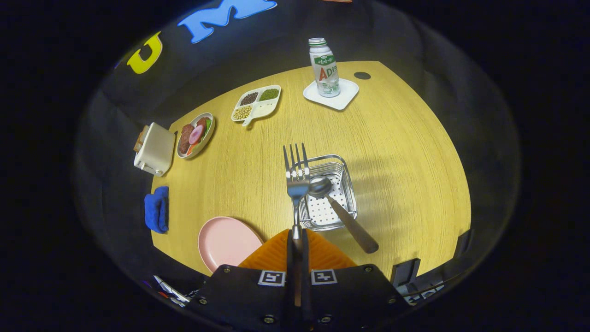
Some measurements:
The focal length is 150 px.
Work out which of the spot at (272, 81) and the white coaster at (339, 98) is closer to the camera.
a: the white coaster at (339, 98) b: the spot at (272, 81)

a

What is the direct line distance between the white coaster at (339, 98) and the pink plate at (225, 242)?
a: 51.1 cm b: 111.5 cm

a

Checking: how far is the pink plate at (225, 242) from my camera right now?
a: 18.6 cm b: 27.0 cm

b

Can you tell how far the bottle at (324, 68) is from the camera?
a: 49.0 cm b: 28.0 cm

b

